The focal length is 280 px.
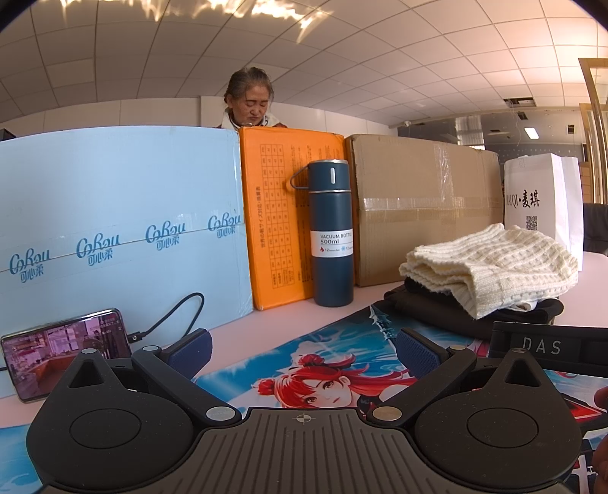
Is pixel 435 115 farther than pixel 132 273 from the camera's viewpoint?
Yes

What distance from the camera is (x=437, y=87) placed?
339.6 cm

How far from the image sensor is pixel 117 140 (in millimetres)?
252

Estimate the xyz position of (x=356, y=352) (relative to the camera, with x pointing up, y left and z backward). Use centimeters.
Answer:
(-9.8, -5.4, -29.2)

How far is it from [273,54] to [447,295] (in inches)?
131.27

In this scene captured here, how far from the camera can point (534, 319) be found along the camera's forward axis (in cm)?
21.6

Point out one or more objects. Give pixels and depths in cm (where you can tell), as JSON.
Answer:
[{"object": "orange box", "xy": [281, 212], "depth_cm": 44.0}, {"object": "light blue box", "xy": [113, 227], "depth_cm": 26.4}, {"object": "phone", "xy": [67, 355]}]

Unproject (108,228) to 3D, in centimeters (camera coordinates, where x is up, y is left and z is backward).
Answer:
(3.7, 22.0, -25.8)

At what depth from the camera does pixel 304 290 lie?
477mm

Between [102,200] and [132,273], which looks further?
[132,273]

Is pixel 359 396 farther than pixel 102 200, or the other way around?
pixel 102 200

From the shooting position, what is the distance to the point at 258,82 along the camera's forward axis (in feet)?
2.836

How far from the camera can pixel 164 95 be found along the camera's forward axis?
3125 mm

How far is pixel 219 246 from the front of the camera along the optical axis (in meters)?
0.373

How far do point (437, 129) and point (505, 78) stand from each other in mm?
2380

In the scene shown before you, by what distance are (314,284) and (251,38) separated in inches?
115.28

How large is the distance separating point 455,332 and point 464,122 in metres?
5.974

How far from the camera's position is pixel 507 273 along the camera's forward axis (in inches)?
9.68
